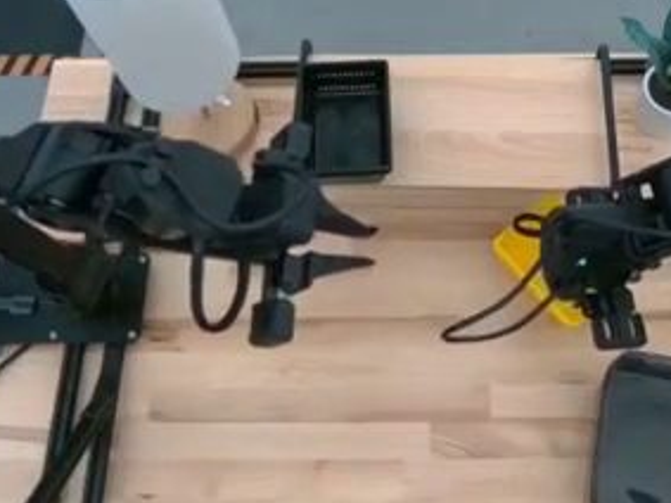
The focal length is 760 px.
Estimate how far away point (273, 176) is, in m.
0.562
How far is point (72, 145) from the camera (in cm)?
53.8
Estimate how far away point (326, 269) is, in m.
0.618
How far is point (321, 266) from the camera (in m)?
0.613
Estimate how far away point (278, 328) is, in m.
0.567
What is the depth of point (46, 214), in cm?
52.6
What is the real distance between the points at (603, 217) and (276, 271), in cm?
29.8
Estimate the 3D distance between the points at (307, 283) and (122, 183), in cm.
16.1
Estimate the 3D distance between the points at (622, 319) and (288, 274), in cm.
37.6
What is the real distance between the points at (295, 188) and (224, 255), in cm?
8.9
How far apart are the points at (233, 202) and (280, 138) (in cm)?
7.6
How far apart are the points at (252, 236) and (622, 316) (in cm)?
41.7
